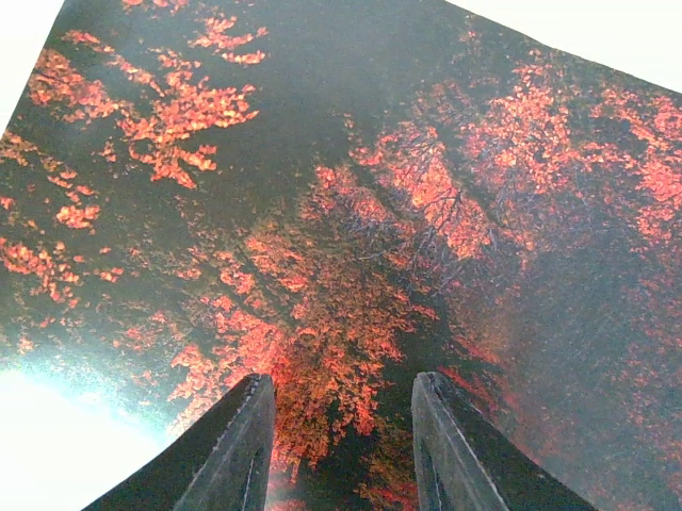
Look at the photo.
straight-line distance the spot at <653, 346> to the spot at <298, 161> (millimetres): 91
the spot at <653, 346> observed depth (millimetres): 92
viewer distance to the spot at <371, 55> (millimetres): 102
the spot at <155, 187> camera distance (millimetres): 104
